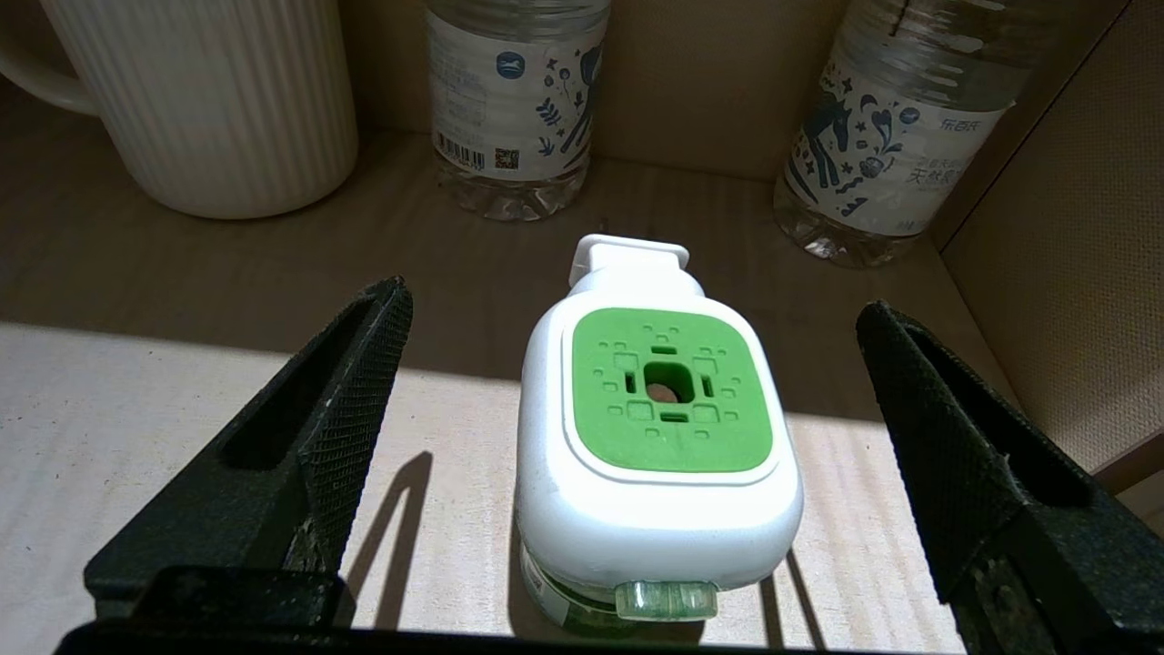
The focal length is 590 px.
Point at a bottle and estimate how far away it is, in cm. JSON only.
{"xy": [515, 48], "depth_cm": 20.6}
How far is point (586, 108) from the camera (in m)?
0.240
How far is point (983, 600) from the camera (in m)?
0.079
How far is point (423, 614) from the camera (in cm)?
15.4
